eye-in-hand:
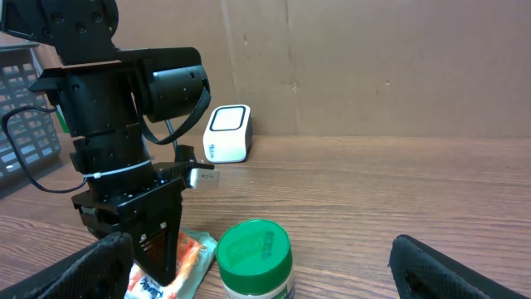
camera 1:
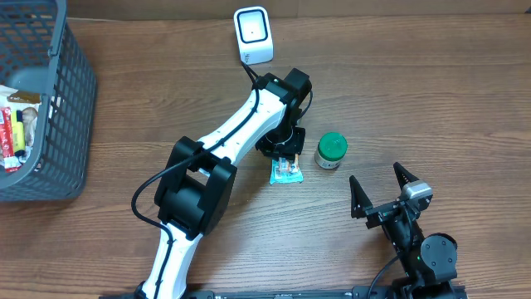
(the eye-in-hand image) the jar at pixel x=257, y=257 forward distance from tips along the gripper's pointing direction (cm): 9.3
